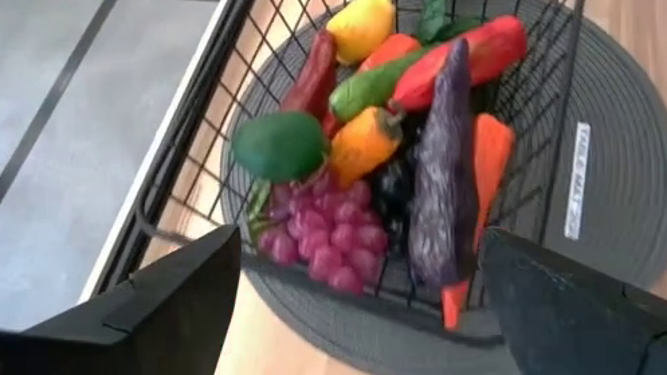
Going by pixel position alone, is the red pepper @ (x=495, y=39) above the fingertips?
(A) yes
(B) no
A
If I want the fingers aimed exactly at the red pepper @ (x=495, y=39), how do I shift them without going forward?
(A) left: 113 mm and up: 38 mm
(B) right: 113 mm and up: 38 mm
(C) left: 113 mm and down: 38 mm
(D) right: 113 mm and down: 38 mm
B
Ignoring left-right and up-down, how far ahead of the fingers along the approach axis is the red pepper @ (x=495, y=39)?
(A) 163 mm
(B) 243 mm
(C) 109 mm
B
